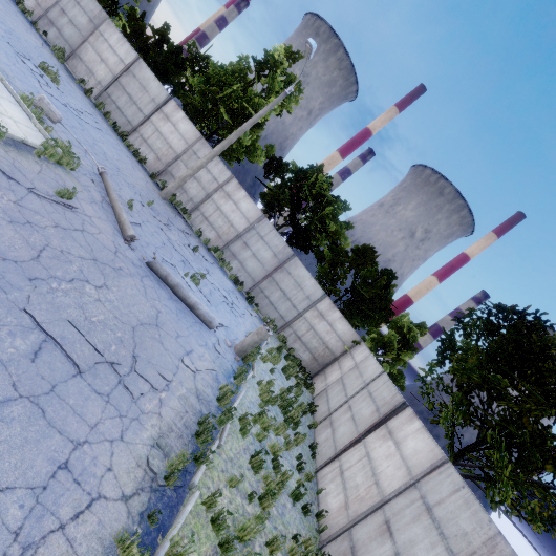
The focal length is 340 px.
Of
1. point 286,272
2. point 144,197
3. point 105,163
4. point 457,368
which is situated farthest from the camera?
point 286,272

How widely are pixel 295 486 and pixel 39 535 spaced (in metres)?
6.51

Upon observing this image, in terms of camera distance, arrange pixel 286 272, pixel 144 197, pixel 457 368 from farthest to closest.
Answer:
pixel 286 272 > pixel 144 197 > pixel 457 368

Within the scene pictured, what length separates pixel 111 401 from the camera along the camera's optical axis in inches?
223

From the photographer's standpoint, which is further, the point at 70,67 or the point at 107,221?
the point at 70,67

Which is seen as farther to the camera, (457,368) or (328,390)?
(328,390)

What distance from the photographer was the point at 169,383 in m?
7.39

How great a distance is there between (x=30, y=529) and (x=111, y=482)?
1175 millimetres

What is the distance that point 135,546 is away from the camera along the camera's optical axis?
408 centimetres

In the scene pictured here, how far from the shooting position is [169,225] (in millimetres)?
15603

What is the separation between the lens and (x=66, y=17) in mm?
19707

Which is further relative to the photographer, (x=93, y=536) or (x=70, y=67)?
(x=70, y=67)

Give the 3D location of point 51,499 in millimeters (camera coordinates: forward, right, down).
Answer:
(3917, -2597, 2546)

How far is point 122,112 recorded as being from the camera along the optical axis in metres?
19.7

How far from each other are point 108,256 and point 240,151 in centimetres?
1546

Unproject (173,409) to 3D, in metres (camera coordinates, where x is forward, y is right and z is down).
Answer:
(6.91, -2.13, 2.68)

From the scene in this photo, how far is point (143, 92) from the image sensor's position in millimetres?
19445

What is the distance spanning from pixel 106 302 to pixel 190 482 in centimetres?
403

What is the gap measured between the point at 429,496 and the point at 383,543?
137cm

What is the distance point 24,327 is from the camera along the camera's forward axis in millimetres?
5159

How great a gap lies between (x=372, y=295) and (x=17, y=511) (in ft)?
65.3

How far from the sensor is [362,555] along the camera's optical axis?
7120 millimetres

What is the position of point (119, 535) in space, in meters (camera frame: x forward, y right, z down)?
(4.29, -2.00, 3.24)
